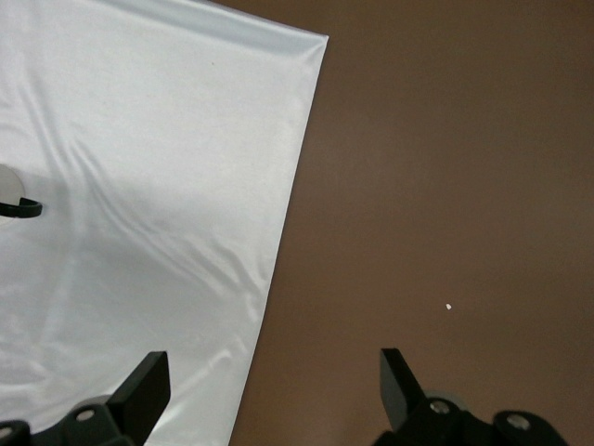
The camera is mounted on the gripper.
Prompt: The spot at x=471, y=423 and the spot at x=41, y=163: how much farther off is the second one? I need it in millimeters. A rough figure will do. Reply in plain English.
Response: About 386 mm.

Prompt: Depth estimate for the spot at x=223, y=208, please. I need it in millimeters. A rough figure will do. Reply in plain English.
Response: 528 mm, roughly.

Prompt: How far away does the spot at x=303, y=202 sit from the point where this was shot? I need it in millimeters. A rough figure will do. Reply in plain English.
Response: I'd say 543 mm.

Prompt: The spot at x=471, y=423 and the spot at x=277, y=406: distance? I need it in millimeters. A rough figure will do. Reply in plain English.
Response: Around 544 mm, point to point.

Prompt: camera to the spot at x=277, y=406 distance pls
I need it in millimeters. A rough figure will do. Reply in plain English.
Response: 584 mm from the camera.

